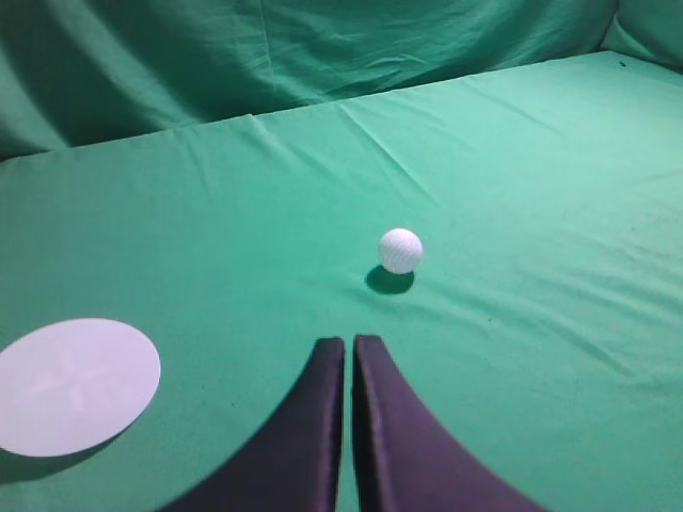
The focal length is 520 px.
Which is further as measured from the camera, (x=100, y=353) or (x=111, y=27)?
(x=111, y=27)

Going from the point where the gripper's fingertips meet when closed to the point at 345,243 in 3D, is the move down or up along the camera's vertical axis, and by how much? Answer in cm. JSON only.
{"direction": "up", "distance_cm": 2.6}

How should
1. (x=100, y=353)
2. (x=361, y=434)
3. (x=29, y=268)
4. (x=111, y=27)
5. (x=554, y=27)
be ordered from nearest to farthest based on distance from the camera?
(x=361, y=434)
(x=100, y=353)
(x=29, y=268)
(x=111, y=27)
(x=554, y=27)

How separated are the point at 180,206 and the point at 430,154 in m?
0.305

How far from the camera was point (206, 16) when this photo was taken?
693 mm

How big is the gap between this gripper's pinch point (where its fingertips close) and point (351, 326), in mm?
305

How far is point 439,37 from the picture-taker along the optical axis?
0.841 meters

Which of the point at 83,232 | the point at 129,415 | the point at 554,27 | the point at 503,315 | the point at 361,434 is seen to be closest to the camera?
the point at 361,434

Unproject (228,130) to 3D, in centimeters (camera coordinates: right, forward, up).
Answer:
(-15.5, 72.1, 14.7)

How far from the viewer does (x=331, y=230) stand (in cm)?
52.9

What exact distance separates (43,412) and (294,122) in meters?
0.492

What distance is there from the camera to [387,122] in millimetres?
731

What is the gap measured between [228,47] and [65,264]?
38.2 cm

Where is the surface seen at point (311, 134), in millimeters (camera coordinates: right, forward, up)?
(-41, 703, 138)

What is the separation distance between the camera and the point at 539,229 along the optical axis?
522mm

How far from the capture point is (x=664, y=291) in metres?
0.451

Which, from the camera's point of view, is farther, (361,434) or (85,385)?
(85,385)

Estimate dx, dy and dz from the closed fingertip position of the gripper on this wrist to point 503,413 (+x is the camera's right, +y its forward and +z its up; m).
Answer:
(0.107, 0.237, -0.087)

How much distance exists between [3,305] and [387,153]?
435 mm

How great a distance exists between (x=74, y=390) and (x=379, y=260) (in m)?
0.266

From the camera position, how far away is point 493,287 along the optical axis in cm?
45.7

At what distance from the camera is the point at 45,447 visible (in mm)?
336

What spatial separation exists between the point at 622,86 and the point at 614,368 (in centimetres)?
58.9

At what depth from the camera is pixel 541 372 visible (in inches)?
15.14

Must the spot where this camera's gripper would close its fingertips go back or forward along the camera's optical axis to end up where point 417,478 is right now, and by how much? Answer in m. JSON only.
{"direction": "back", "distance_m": 0.053}

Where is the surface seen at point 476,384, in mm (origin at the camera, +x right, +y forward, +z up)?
(96, 377, -105)

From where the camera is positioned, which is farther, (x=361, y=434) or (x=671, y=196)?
(x=671, y=196)
